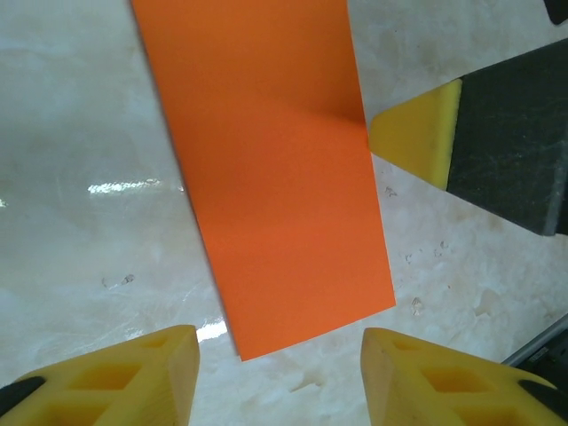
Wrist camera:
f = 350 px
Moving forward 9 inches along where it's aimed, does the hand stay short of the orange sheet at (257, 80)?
no
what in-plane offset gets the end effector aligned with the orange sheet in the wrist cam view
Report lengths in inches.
left 0.5 inches; up 2.2 inches
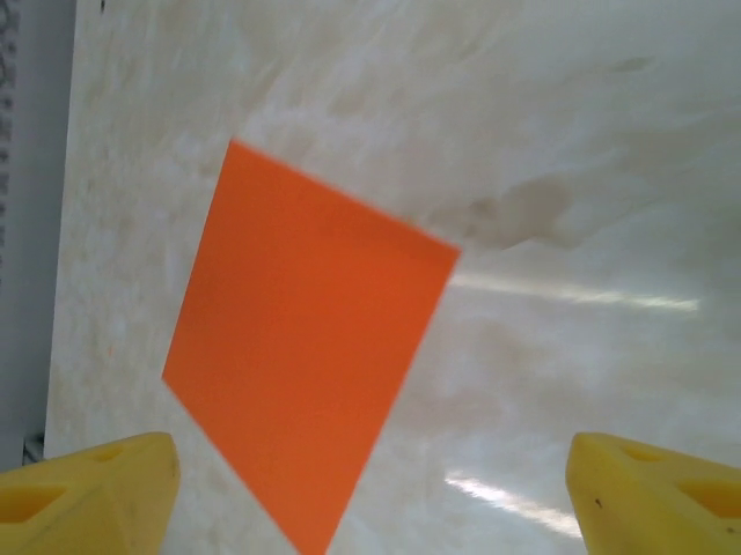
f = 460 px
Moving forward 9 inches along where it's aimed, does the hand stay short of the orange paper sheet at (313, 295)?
no
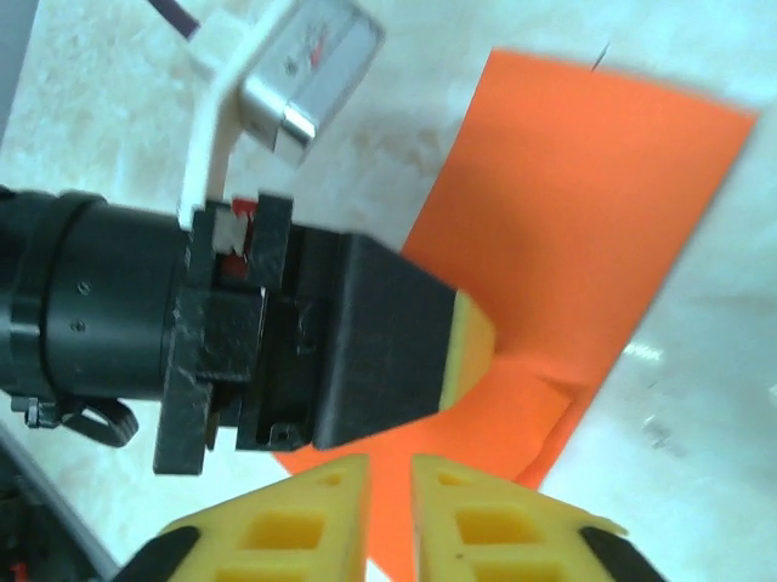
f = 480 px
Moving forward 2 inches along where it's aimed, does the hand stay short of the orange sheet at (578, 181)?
yes
